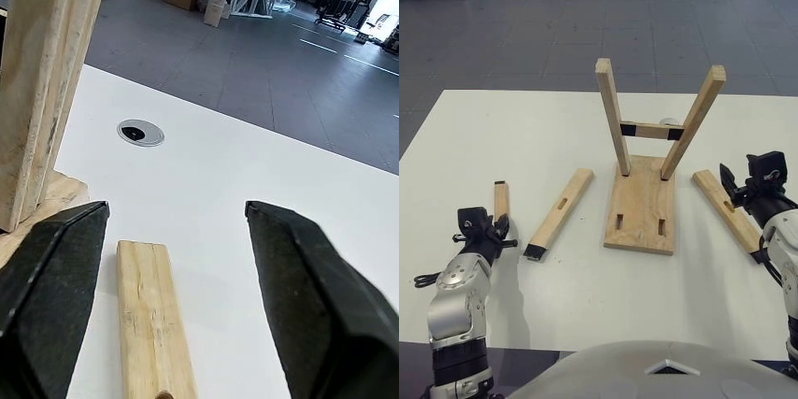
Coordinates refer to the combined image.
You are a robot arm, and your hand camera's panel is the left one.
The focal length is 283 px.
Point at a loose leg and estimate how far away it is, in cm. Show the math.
Pixel: (151, 316)
Edges: (120, 321), (181, 318)
Size in pixels = sqrt((181 - 120)^2 + (321 - 318)^2) = 61 px
Real size ≈ 3.5 cm
Depth = focal length * real size / size in pixels = 283 * 3.5 / 61 = 16.2 cm
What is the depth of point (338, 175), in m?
0.398
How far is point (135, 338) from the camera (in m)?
0.156
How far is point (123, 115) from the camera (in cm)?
36.9
